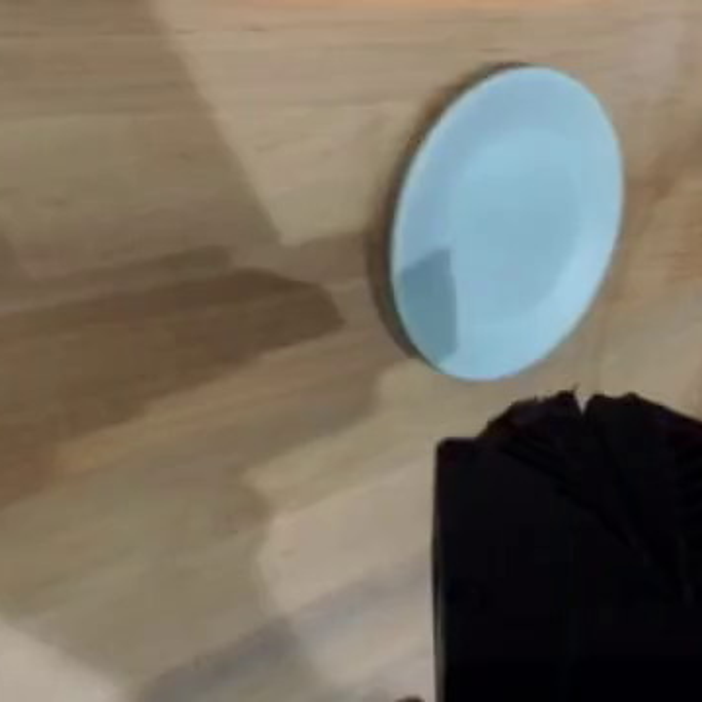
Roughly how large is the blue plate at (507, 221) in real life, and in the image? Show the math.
Physical size ≈ 11.5 cm
Opposite edges: (462, 379), (543, 66)
Apparent size = √((543 − 462)² + (379 − 66)²) = 323 px
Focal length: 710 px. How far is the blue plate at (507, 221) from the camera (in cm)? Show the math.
Depth = focal length × physical size ÷ apparent size = 710 × 11.5 ÷ 323 = 25.3 cm
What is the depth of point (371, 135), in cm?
22.0
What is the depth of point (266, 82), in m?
0.19
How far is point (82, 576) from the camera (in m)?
0.21
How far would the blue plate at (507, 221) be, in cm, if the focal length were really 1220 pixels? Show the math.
Depth = focal length × physical size ÷ apparent size = 1220 × 11.5 ÷ 323 = 43.4 cm
